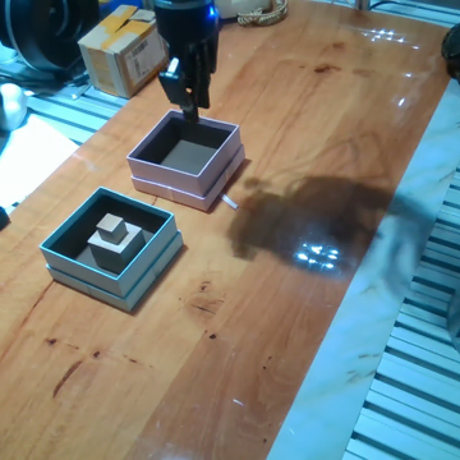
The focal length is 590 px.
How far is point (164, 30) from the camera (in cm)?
72.1
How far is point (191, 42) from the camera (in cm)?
72.4
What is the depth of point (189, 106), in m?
0.797
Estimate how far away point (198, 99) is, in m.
0.852
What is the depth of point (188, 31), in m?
0.713
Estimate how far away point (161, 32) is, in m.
0.729
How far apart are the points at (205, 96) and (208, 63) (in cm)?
6.0
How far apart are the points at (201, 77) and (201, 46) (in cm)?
6.0
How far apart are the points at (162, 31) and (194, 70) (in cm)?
6.4
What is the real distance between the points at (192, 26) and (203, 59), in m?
0.081
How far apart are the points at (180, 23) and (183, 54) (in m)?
0.041
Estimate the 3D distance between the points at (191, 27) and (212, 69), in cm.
12.2
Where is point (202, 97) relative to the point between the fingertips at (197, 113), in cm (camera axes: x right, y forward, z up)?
0.7, 0.5, 2.3
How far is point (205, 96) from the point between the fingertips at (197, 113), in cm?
2.7
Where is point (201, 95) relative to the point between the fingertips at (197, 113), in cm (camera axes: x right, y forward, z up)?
0.5, 0.2, 2.6
